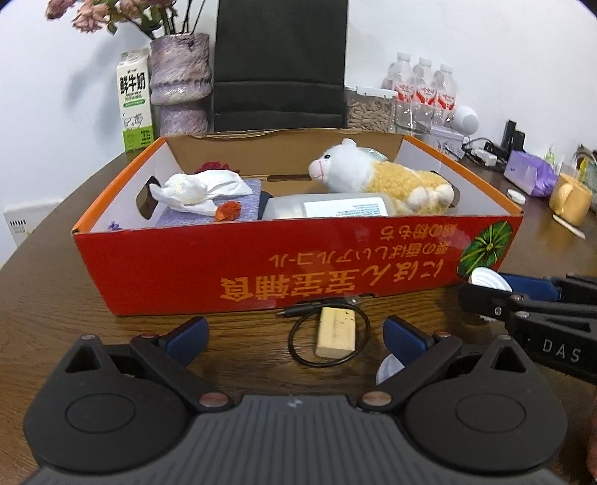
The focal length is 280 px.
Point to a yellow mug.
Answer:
[571,197]

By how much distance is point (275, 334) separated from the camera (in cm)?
16.9

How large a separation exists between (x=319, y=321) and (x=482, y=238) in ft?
0.446

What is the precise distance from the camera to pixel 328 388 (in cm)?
14.0

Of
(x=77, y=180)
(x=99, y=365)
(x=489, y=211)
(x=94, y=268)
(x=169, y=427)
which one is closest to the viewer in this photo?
(x=169, y=427)

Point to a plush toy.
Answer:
[380,175]

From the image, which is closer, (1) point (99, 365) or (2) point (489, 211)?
(1) point (99, 365)

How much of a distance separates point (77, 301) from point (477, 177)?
1.259 feet

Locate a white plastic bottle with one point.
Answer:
(328, 206)

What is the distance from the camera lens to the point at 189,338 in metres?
0.119

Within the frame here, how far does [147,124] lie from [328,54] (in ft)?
1.325

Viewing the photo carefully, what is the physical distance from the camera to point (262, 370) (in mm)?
148

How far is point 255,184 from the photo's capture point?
0.887ft

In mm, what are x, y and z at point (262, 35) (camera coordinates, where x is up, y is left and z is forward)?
(406, 64, 411)

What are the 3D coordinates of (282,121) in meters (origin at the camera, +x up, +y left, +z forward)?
(0.253, 0.027, 0.511)

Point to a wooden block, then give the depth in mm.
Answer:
(335, 332), 158 mm

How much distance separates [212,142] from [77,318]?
25.5 centimetres

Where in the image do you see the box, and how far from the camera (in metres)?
(261, 268), 0.157 metres

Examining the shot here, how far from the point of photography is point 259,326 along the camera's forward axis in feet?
0.570

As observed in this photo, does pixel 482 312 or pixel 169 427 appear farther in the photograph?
pixel 482 312

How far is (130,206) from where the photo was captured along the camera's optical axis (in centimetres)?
19.4

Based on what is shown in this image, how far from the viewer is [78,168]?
61.9 cm
